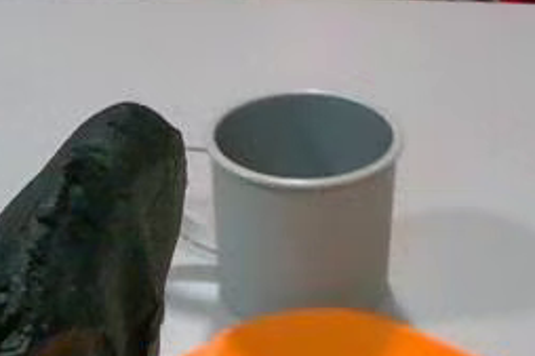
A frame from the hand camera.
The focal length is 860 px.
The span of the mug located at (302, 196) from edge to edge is 7 cm.
